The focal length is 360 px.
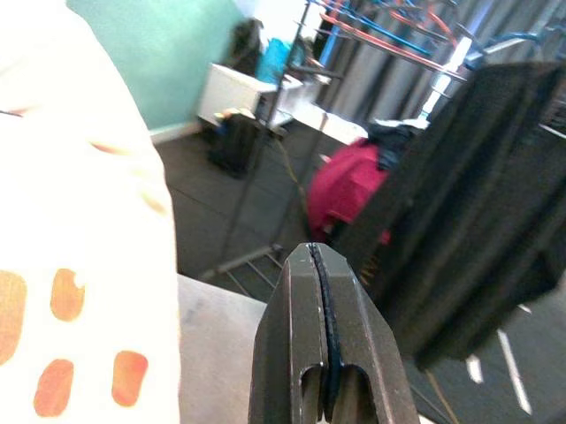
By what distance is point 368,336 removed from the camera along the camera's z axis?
0.231ft

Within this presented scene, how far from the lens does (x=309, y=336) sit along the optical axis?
2.74 inches

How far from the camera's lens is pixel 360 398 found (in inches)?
2.52

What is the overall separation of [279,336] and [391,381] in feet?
0.072

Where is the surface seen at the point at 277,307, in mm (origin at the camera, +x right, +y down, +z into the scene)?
(-1, 23, 78)

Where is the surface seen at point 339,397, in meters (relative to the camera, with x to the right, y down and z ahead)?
(0.010, 0.036, 0.067)

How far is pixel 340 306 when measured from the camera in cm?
7.5

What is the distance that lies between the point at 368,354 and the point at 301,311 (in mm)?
16

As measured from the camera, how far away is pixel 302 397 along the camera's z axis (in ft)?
0.209

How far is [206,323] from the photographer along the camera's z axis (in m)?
0.443

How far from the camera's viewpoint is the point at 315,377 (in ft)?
0.214

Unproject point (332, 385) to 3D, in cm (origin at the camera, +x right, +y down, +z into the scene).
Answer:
(0.9, 3.4, 6.6)

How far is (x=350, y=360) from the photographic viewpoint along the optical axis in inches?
2.58

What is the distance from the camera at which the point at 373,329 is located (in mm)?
72
